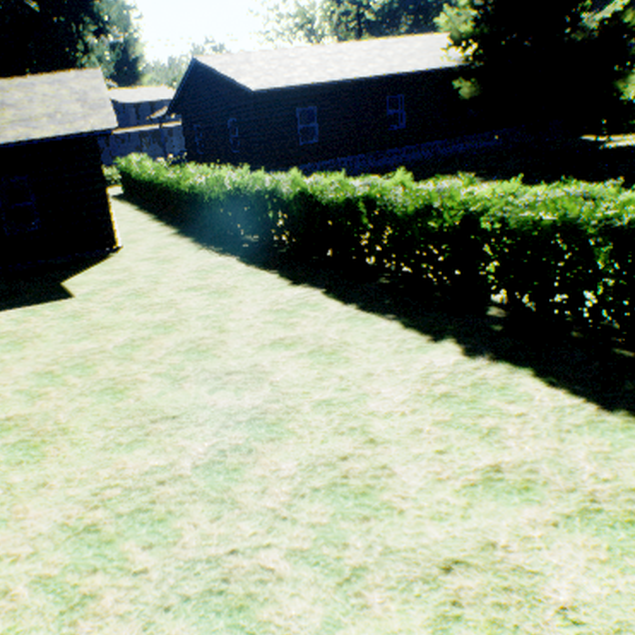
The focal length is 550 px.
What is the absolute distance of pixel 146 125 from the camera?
67.0 metres

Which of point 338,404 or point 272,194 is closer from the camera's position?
point 338,404

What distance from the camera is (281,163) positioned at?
82.0ft

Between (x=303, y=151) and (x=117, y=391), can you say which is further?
(x=303, y=151)

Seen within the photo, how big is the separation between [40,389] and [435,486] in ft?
17.9

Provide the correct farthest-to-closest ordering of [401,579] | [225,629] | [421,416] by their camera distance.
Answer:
[421,416] > [401,579] > [225,629]

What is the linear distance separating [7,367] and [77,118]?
904 cm

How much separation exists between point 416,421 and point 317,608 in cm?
256

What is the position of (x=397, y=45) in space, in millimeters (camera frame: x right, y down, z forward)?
(4168, -14900, 30691)

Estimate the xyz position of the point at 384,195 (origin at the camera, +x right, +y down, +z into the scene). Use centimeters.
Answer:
(120, -234, 1079)

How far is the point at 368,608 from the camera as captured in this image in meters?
3.81

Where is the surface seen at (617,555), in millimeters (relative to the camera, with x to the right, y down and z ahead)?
(2015, 1637, 4229)

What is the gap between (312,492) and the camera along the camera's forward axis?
497 centimetres

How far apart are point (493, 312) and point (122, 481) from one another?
19.7 feet

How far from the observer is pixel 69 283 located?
1300 centimetres

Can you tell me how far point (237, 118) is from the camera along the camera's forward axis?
83.2 feet

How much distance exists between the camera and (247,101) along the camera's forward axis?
24.0 metres

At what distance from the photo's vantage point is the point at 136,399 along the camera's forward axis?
269 inches

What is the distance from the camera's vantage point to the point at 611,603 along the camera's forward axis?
3854 mm

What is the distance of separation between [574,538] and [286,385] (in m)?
3.47

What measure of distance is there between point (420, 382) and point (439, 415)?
2.51 feet

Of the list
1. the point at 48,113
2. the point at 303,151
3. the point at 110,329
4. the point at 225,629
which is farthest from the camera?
the point at 303,151
